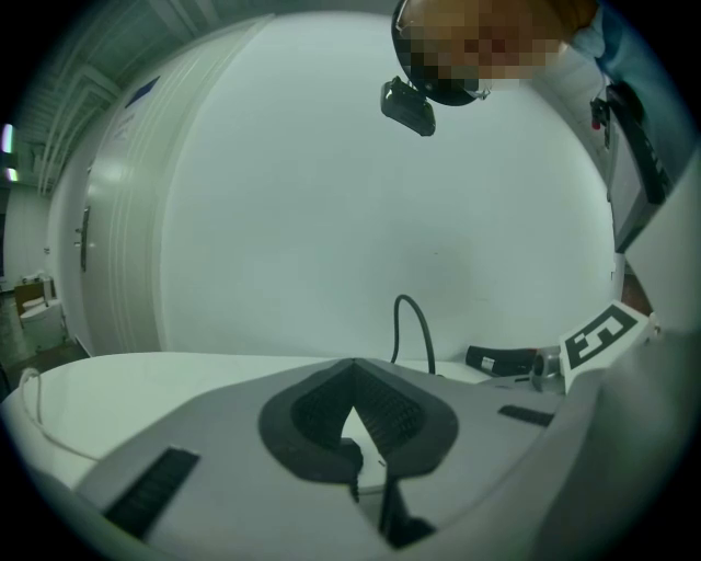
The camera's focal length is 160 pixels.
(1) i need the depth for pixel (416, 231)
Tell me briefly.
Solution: 277 mm.
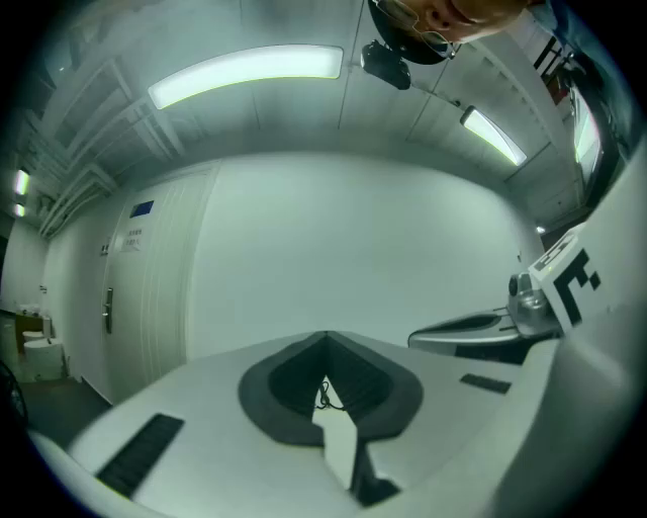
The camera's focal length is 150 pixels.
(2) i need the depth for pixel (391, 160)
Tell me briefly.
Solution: 892 mm.
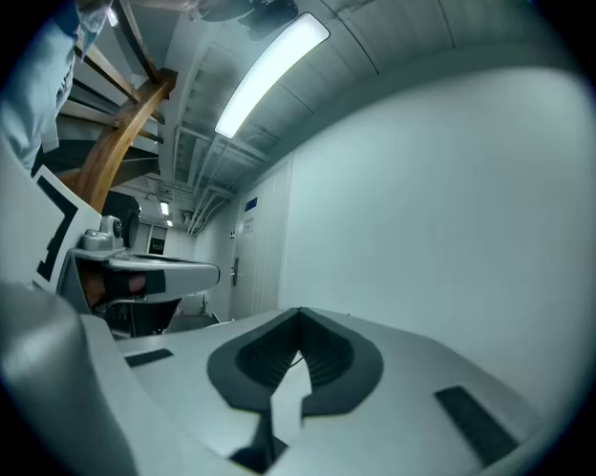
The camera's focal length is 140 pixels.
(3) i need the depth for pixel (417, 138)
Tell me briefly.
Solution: 453 mm.
